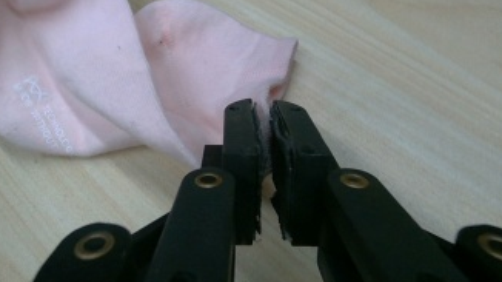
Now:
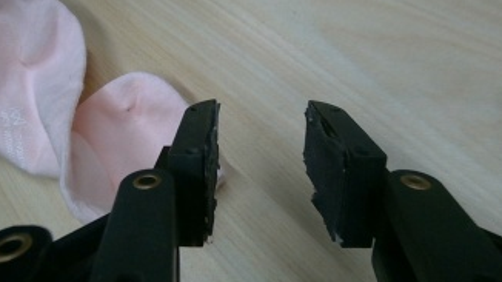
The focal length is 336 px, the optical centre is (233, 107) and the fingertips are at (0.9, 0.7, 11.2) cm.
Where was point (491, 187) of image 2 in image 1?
out of view
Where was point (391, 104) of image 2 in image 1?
[456, 70]
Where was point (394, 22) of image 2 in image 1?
out of view
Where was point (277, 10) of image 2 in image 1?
out of view
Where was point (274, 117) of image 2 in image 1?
[332, 90]
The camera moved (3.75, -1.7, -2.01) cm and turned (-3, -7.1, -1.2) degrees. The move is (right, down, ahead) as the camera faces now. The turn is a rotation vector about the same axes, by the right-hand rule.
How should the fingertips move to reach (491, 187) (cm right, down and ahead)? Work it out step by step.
Match in image 1: out of view, so can't triangulate
Depth by eye ≈ 11.8 cm
Right of the camera = (x - centre x) × depth / focal length = (491 - 233) × 11.8 / 336 = 9.1 cm
Down from the camera = (y - centre y) × depth / focal length = (187 - 107) × 11.8 / 336 = 2.8 cm
From the fingertips = (right, down, depth) - fingertips = (9.1, 2.8, 11.8) - (0.9, 0.7, 11.2) = (8.2, 2.1, 0.6) cm
Would the fingertips close on that exact spot? no
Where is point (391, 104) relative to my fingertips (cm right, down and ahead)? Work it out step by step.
Match in image 1: (456, 70)
Lens distortion: small
With the camera's turn undone = (456, 70) rotated by (3, 7.1, 1.2) degrees = (525, 53)
Disparity in x = 525 - 391 = 134 px
Pixels from centre = 525 - 233 = 292 px
Depth = (focal length × move right - pixels from centre × move ahead) / disparity = (336 × 3.75 - 292 × (-2.01)) / 134 = (1260 - (-586.92)) / 134 = 1846.92 / 134 = 13.8 cm
Right of the camera = (x - centre x) × depth / focal length = (391 - 233) × 13.8 / 336 = 6.5 cm
Down from the camera = (y - centre y) × depth / focal length = (104 - 107) × 13.8 / 336 = -0.1 cm
From the fingertips = (right, down, depth) - fingertips = (6.5, -0.1, 13.8) - (0.9, 0.7, 11.2) = (5.6, -0.8, 2.6) cm
Would the fingertips close on that exact spot? no
